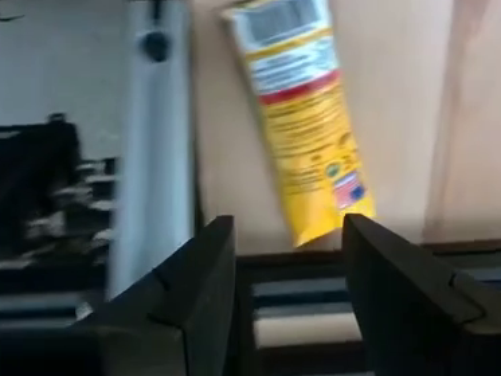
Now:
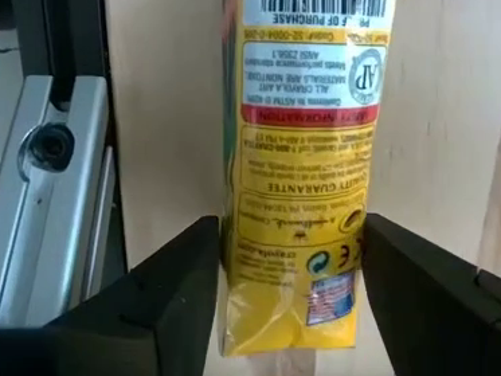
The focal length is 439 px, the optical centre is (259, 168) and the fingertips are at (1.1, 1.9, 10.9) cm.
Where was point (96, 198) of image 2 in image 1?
[189, 81]
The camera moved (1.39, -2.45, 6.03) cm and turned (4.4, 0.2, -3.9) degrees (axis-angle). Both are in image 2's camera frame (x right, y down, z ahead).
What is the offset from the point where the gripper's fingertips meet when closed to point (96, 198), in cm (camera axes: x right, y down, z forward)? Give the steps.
Match in image 1: (189, 81)
Lens distortion: small
Corrected for the turn = (189, 81) rotated by (-4.4, -0.2, 3.9) degrees = (193, 111)
Parallax in x = 193 - 96 = 97 px
Pixels from centre = 193 - 259 = -66 px
Depth = (focal length * move right - pixels from centre * move ahead) / parallax = (439 * 1.39 - (-66) * 6.03) / 97 = (610.21 - (-397.98)) / 97 = 1008.19 / 97 = 10.4 cm
Right of the camera = (x - centre x) * depth / focal length = (96 - 259) * 10.4 / 439 = -3.9 cm
Down from the camera = (y - centre y) * depth / focal length = (198 - 168) * 10.4 / 439 = 0.7 cm
Offset = (right, down, depth) - fingertips = (-3.9, 0.7, 10.4) - (1.1, 1.9, 10.9) = (-5.0, -1.2, -0.5) cm
Is that point where the fingertips would close? maybe
